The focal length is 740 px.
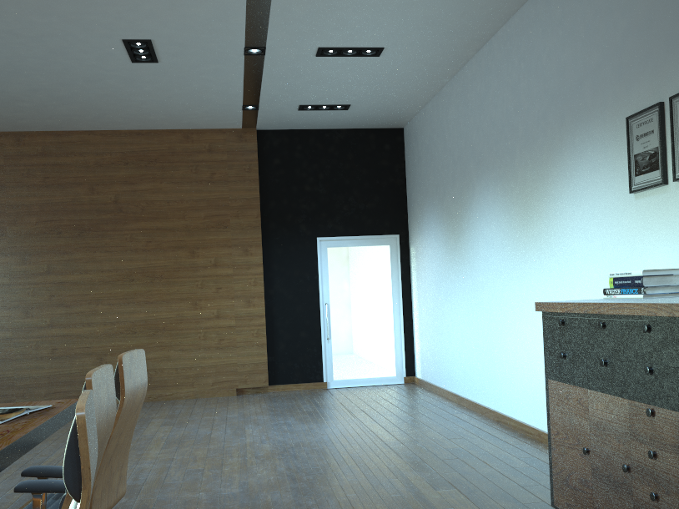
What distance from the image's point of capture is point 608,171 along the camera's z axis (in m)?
5.01

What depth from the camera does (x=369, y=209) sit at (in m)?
10.7

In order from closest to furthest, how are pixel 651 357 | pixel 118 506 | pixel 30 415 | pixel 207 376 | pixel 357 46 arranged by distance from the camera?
1. pixel 651 357
2. pixel 30 415
3. pixel 118 506
4. pixel 357 46
5. pixel 207 376

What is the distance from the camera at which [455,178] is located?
8424 mm

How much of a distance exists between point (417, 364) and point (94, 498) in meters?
7.76

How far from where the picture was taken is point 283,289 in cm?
1047

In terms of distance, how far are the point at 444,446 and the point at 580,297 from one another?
175 centimetres

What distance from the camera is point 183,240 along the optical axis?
10215 mm

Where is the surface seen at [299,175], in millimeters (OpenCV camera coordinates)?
(-575, -1117, 10598)

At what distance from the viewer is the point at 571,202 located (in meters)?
5.56

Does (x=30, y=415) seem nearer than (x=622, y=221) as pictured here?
Yes

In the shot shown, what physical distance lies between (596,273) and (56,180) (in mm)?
7485

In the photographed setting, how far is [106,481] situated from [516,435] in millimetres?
4263

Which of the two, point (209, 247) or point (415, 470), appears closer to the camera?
point (415, 470)

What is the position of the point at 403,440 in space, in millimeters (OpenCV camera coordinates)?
(574, 1668, 6560)

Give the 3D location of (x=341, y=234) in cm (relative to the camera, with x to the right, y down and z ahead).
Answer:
(3, -29, 1063)

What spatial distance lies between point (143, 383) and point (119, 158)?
287 inches

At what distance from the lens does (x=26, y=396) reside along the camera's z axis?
9.80 metres

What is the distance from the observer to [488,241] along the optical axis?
7412mm

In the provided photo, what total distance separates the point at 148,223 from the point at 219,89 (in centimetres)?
254

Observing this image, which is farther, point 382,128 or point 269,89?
point 382,128

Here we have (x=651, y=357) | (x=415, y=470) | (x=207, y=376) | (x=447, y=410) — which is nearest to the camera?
(x=651, y=357)

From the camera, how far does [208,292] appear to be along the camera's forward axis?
33.5 ft
